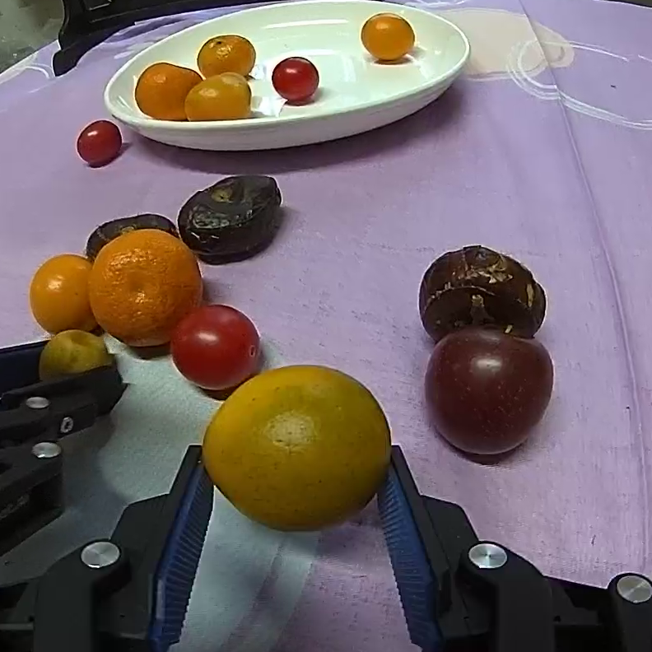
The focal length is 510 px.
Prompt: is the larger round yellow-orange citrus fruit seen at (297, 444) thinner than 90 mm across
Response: Yep.

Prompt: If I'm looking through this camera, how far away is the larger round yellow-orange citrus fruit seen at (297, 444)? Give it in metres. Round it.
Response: Looks like 0.10 m.

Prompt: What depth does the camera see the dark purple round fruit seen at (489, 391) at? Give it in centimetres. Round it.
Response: Roughly 13 cm from the viewpoint.

